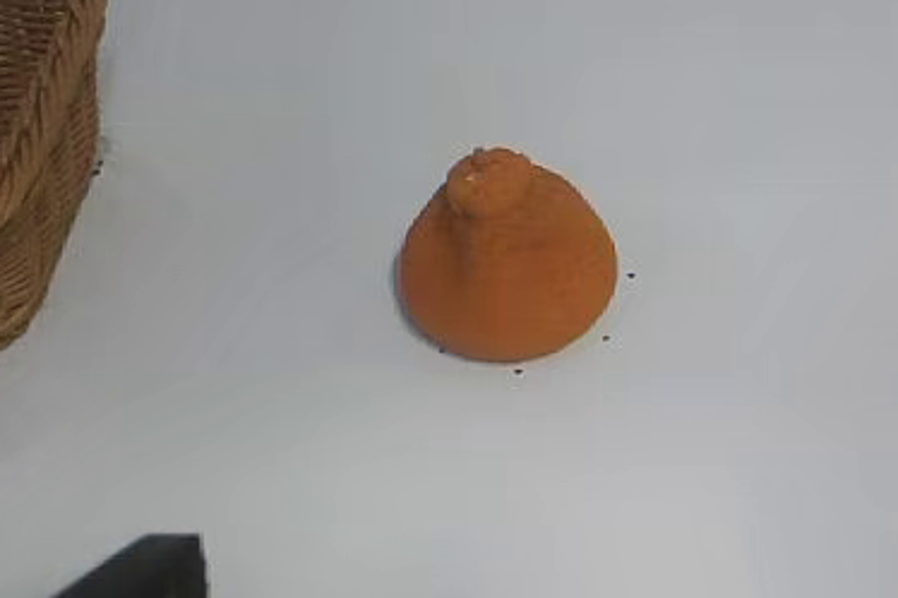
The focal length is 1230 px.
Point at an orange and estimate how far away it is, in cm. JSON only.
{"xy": [507, 260], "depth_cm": 54.3}
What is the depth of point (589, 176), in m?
0.651
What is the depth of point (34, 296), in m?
0.567
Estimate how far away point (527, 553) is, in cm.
48.3
